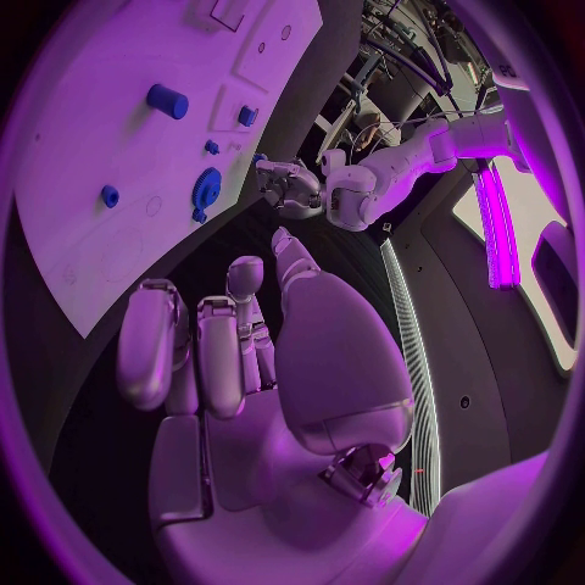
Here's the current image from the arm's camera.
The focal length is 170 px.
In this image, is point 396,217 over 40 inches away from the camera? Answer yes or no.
Yes

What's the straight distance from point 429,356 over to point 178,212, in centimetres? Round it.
I get 181 centimetres.

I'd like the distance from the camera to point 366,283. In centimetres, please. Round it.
Approximately 158 centimetres.

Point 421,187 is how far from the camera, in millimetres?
1960 millimetres, roughly.

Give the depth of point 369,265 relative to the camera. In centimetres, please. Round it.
Looks like 189 centimetres.

